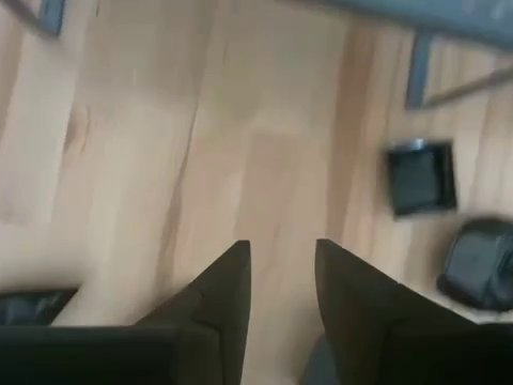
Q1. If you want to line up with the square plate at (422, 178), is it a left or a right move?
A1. right

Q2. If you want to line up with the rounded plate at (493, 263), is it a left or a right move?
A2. right

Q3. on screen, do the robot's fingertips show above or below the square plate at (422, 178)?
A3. below

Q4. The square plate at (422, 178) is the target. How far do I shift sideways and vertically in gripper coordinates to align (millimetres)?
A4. right 135 mm / down 36 mm

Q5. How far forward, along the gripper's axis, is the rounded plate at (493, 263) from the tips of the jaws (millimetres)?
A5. 156 mm

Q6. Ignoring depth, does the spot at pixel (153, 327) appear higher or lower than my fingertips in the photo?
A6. lower

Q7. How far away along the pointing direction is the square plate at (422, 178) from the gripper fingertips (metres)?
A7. 0.190 m

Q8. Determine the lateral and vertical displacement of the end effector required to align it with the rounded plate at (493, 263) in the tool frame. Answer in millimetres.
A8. right 192 mm / down 101 mm

